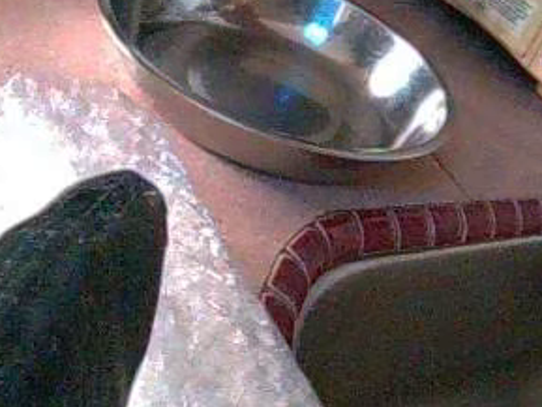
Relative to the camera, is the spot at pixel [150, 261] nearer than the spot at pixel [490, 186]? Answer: Yes
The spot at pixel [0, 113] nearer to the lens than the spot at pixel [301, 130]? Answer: Yes
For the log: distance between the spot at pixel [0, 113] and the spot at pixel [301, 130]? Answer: Approximately 0.147 meters
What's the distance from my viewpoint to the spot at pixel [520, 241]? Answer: Approximately 0.347 meters
